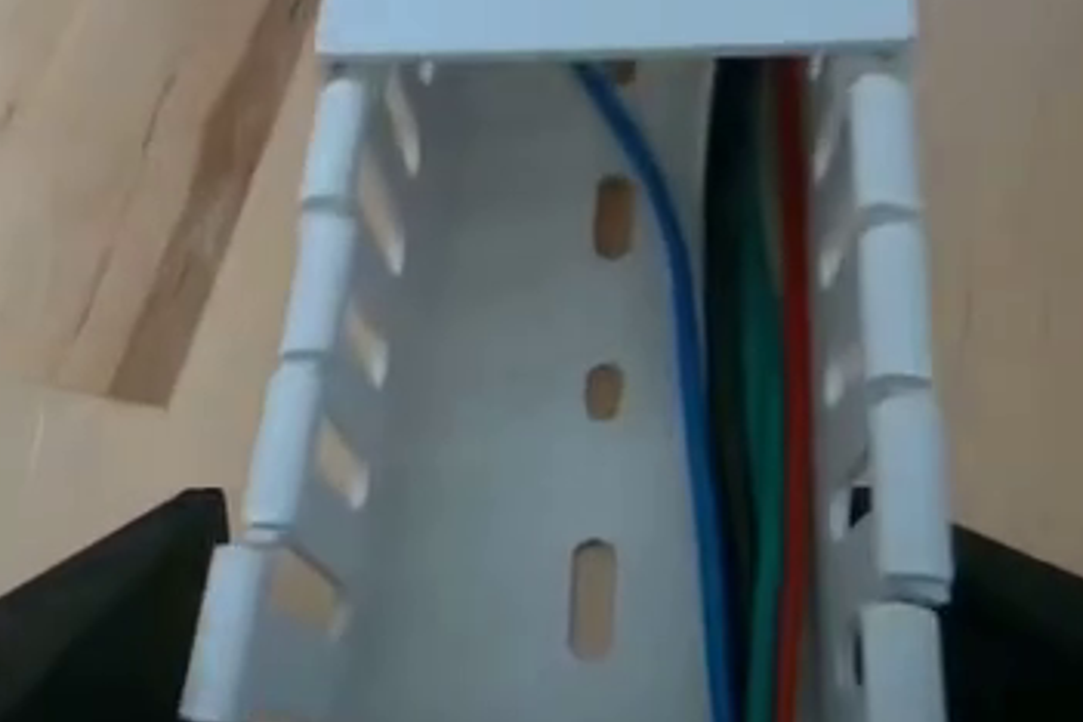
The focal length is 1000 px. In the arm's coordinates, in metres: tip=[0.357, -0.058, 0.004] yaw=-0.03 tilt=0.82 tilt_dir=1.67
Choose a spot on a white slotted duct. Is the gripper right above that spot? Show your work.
White slotted duct: at (600, 464)
Spot straight below the gripper: (541, 546)
Offset right in the image ≈ 0.008 m
Offset up in the image ≈ 0.009 m
Image right, in the arm's axes = (cos(yaw), sin(yaw)) = (cos(-0.03), sin(-0.03)) = (1.000, -0.030)
Image up, in the arm's axes = (-sin(yaw), cos(yaw)) = (0.030, 1.000)
Move = offset right × image right + offset up × image up = 0.008 × (1.000, -0.030) + 0.009 × (0.030, 1.000) = (0.008, 0.009) m
New position = tip + move = (0.357, -0.058) + (0.008, 0.009) = (0.365, -0.049) m
Distance to move = √(0.008² + 0.009²) = 0.012 m
Lined up (within 0.02 m)? 0.012 < 0.02, so yes
